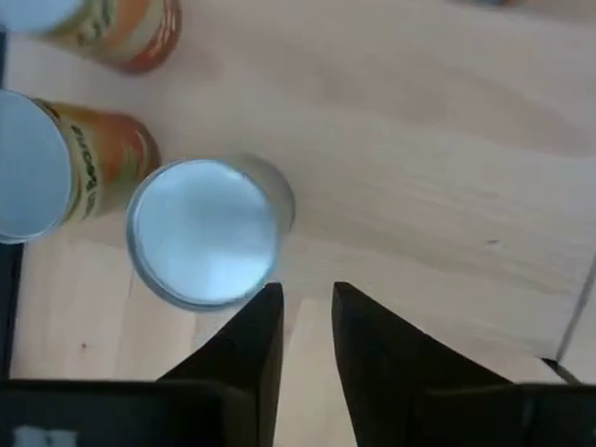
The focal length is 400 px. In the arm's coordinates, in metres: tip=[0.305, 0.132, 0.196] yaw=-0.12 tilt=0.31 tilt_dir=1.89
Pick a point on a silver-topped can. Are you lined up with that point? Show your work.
Silver-topped can: at (205, 232)
Spot straight below the gripper: (317, 239)
Offset right in the image ≈ -0.046 m
Offset up in the image ≈ 0.013 m
Image right, in the arm's axes = (cos(yaw), sin(yaw)) = (cos(-0.12), sin(-0.12)) = (0.993, -0.120)
Image up, in the arm's axes = (-sin(yaw), cos(yaw)) = (0.120, 0.993)
Move = offset right × image right + offset up × image up = -0.046 × (0.993, -0.120) + 0.013 × (0.120, 0.993) = (-0.044, 0.018) m
New position = tip + move = (0.305, 0.132) + (-0.044, 0.018) = (0.261, 0.150) m
Length of the move = √((-0.044)² + 0.018²) = 0.048 m
Lined up (within 0.02 m)? 0.048 ≥ 0.02, so no
